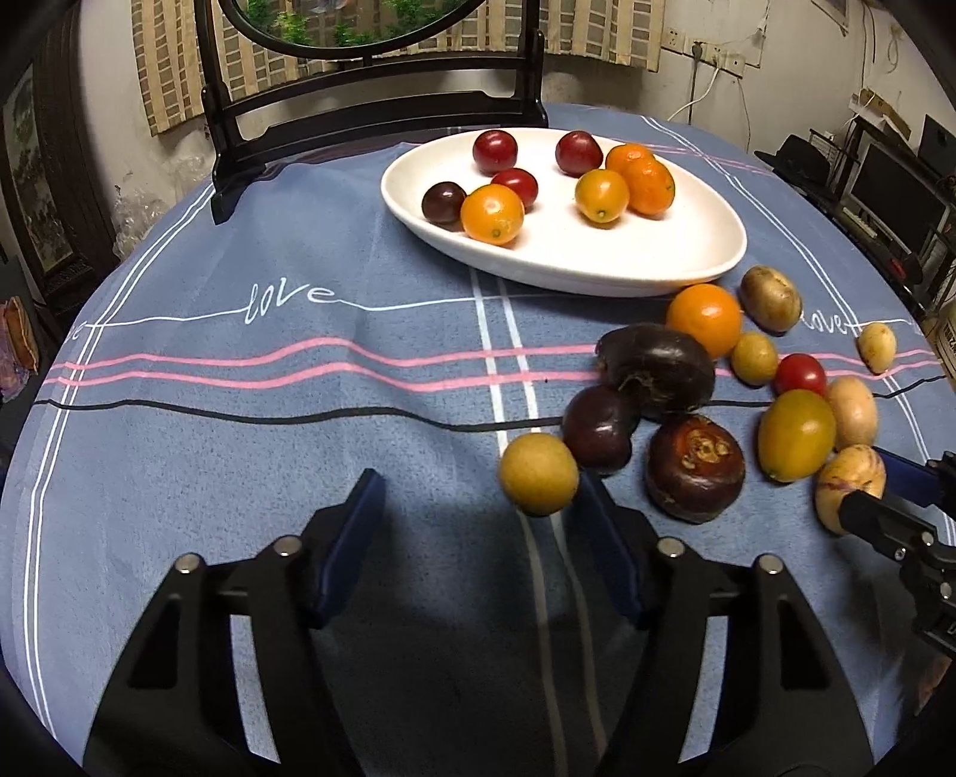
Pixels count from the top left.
Q1. Please tell me whether the yellow-green fruit seen at <539, 468> or the red tomato seen at <515, 179> is farther from the camera.
A1. The red tomato.

Q2. What does the yellow-green fruit seen at <539, 468> measure across?
A2. Roughly 0.024 metres.

Q3. If I drew a straight line from the yellow-green fruit seen at <539, 468> to the white oval plate seen at <642, 257>, how long would it be?
A3. Roughly 0.161 metres.

